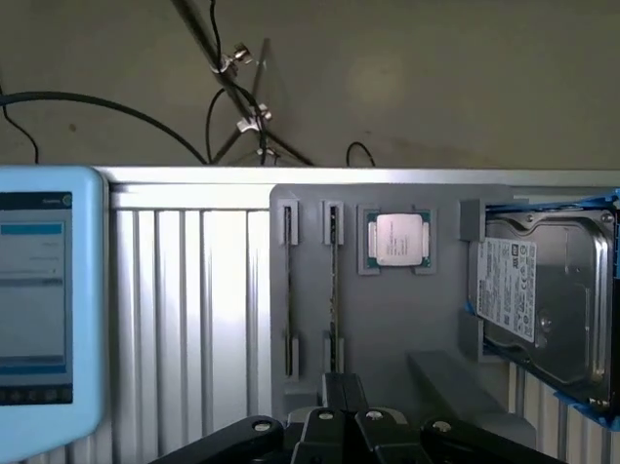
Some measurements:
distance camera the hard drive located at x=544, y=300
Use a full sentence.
Seen from the camera, the hard drive located at x=544, y=300 lies at a depth of 22.1 centimeters.
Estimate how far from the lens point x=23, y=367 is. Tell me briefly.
Point x=23, y=367 lies at roughly 29.2 centimeters from the camera.
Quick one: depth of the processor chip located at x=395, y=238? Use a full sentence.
The processor chip located at x=395, y=238 is at a depth of 31.2 centimeters.
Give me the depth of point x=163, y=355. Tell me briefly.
Looking through the camera, point x=163, y=355 is about 33.4 centimeters away.
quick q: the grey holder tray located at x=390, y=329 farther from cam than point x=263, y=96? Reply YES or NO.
NO.
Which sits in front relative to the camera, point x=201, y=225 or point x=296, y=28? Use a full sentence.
Between point x=296, y=28 and point x=201, y=225, the nearer to the camera turns out to be point x=201, y=225.
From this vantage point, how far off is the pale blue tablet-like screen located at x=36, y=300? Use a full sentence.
The camera depth at the pale blue tablet-like screen located at x=36, y=300 is 29.4 centimeters.
